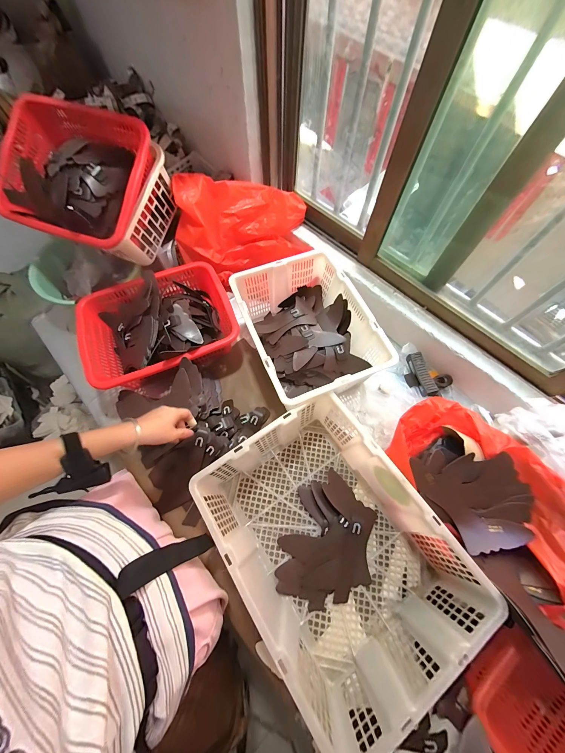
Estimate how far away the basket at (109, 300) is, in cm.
74.6
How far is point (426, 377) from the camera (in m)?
0.71
